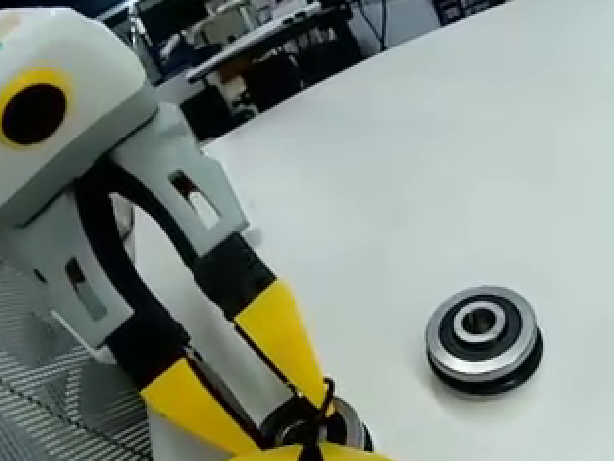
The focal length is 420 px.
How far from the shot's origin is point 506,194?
8.85 inches

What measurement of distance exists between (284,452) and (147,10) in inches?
146.97

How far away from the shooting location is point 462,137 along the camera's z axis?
0.995 feet

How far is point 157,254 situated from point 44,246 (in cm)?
22.6

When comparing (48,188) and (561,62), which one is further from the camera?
(561,62)

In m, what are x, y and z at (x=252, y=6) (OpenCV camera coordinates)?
(-0.535, -2.270, 3.799)

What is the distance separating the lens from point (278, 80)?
327.5 cm

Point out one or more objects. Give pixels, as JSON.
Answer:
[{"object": "rubber ring", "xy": [331, 386]}]

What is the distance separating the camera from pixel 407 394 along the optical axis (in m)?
0.15

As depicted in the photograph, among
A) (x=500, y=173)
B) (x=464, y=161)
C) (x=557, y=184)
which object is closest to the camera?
(x=557, y=184)

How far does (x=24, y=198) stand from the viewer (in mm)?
126

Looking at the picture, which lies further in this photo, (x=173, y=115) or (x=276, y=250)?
(x=276, y=250)

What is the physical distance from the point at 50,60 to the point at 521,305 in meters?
0.18

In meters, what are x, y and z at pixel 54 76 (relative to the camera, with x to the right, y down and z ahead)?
(-0.075, -0.047, 0.103)

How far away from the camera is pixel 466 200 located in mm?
236

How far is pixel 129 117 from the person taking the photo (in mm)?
141

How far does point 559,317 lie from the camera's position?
14.5cm

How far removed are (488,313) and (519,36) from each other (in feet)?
1.66
